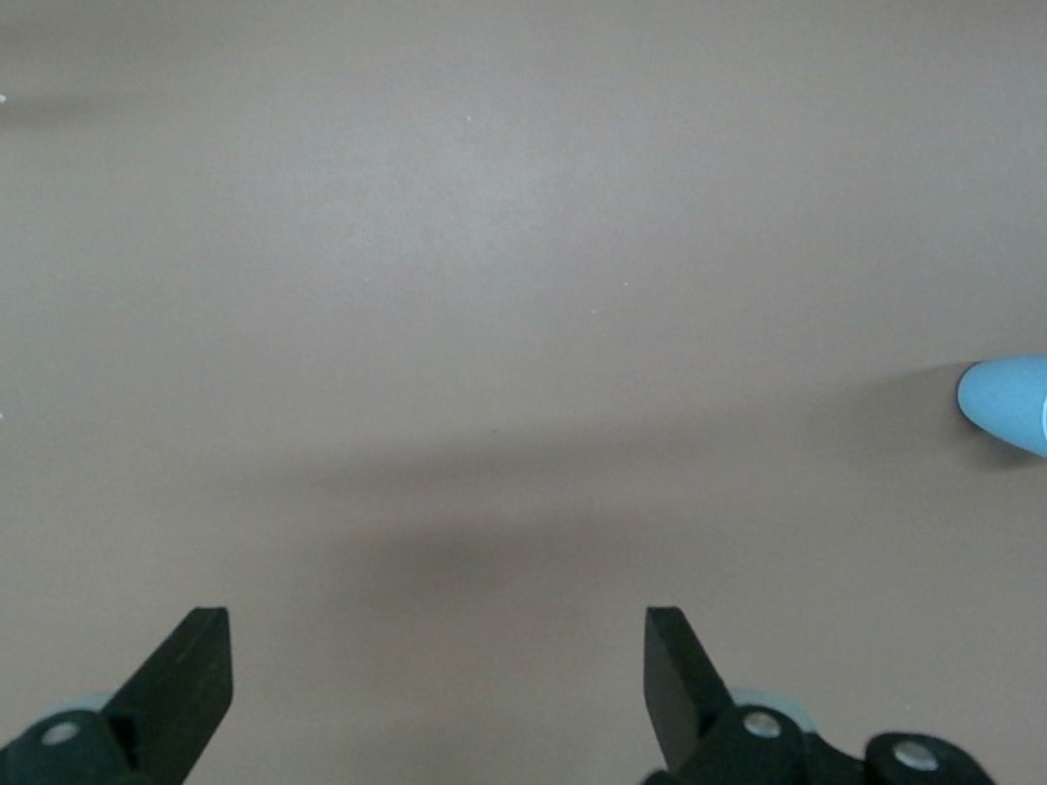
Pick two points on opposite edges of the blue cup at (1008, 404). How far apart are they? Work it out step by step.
Actual span ≈ 6.9 cm
Edges: (1008, 357), (1008, 442)
Span in the image = 442 − 357 = 85 px
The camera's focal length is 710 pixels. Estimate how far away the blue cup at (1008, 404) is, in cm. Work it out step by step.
Depth = focal length × actual span ÷ span in the image = 710 × 6.9 ÷ 85 = 57.6 cm
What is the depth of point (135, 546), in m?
0.58
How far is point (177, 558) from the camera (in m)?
0.58
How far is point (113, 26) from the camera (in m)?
0.54
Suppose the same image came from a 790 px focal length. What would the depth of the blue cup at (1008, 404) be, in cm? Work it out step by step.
Depth = focal length × actual span ÷ span in the image = 790 × 6.9 ÷ 85 = 64.1 cm
